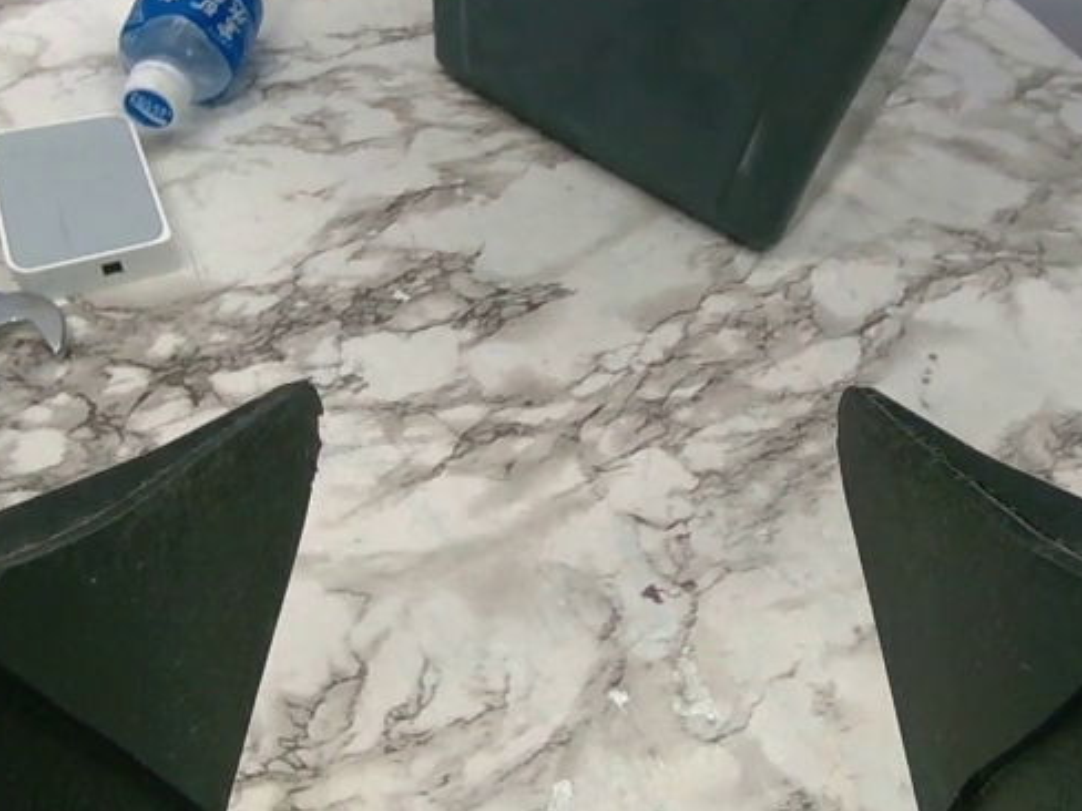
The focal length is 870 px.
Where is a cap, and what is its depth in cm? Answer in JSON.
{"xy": [158, 96], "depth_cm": 45.3}
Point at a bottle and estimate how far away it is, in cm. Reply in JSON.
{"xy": [198, 9], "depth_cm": 47.8}
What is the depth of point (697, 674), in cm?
35.5
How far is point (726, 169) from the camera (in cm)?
47.9
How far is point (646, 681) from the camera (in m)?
0.349
